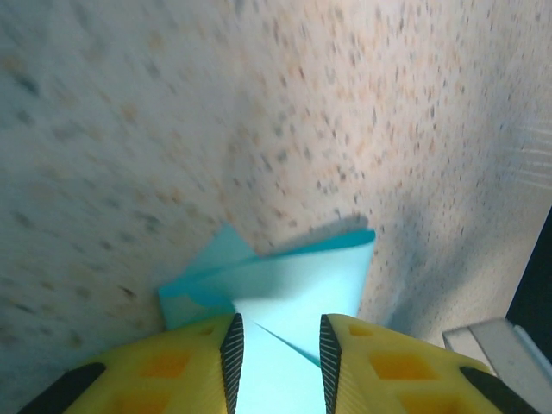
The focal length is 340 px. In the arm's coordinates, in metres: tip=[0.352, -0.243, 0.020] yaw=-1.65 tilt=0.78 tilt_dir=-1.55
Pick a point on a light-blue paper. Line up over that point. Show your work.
Light-blue paper: pixel (280, 292)
Spot straight below the gripper: (260, 314)
Gap right in the image ≈ 0.008 m
Gap up in the image ≈ 0.005 m
Image right, in the arm's axes = (cos(yaw), sin(yaw)) = (cos(-1.65), sin(-1.65)) = (-0.079, -0.997)
Image up, in the arm's axes = (-sin(yaw), cos(yaw)) = (0.997, -0.079)
Move = gap right × image right + gap up × image up = 0.008 × (-0.079, -0.997) + 0.005 × (0.997, -0.079) = (0.004, -0.008) m
New position = tip + move = (0.352, -0.243) + (0.004, -0.008) = (0.356, -0.251) m
Length of the move = √(0.004² + (-0.008)²) = 0.009 m
Lined up to begin with (within 0.02 m)? 0.009 < 0.02, so yes
